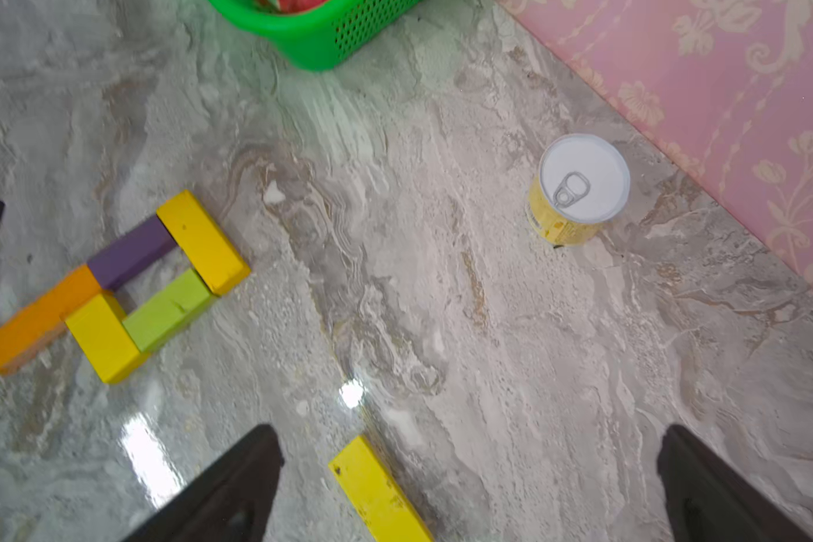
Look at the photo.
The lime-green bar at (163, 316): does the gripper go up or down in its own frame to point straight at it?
down

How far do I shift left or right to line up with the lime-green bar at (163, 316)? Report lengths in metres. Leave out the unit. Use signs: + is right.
-0.241

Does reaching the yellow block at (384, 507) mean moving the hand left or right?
left

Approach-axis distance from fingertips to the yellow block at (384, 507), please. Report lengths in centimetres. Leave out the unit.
10.3

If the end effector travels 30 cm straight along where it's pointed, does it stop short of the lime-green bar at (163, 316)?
No

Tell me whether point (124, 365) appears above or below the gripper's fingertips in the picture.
Above

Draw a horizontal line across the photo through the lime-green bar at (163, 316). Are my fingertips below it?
Yes

